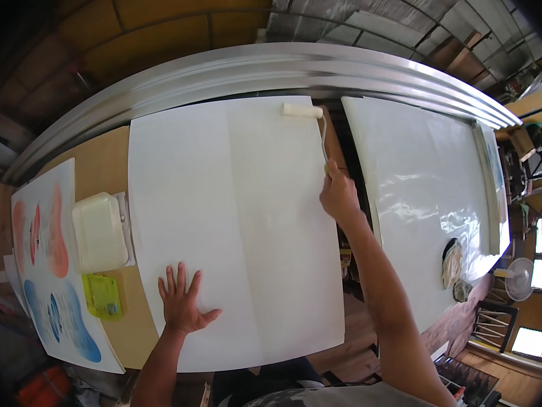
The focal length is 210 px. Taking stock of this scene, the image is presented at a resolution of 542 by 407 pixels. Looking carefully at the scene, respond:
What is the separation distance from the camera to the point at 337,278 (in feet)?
1.65

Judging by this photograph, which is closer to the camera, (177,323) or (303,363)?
(177,323)

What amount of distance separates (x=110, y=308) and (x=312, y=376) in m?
0.65

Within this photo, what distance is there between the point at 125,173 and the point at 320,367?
165.4cm

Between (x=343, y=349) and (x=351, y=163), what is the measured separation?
4.331ft

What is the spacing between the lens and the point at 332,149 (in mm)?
559

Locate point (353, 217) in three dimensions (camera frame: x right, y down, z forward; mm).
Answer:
(157, 26, 372)

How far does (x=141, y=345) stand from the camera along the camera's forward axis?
1.285 ft

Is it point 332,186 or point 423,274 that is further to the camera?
point 423,274

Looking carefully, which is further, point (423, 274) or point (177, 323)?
point (423, 274)

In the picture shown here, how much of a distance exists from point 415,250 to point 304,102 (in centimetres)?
54.2

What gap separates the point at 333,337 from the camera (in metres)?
0.48

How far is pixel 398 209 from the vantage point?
20.03 inches

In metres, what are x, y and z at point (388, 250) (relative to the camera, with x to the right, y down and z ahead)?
(0.318, 0.124, 0.488)

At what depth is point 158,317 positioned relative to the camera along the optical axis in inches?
16.26

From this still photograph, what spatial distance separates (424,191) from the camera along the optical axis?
0.53 meters

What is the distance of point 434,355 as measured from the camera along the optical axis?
137.0 centimetres

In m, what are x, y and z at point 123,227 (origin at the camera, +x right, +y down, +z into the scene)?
(-0.373, 0.054, 0.426)

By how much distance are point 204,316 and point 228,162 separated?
0.38 meters

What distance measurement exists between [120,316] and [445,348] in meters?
3.16

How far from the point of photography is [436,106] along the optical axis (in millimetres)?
572
